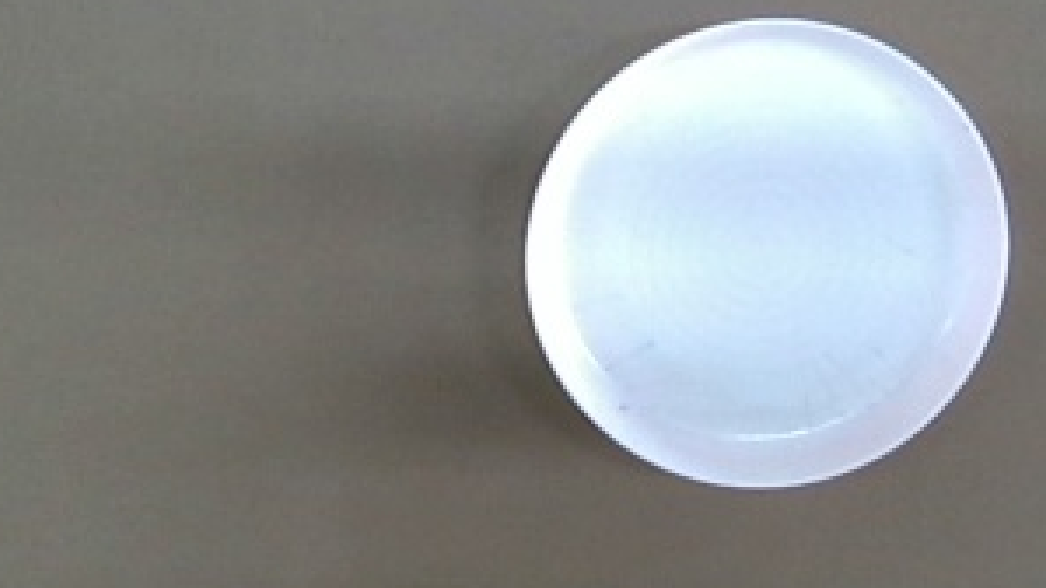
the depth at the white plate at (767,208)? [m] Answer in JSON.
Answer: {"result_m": 0.527}
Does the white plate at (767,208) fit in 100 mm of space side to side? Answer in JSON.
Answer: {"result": false}
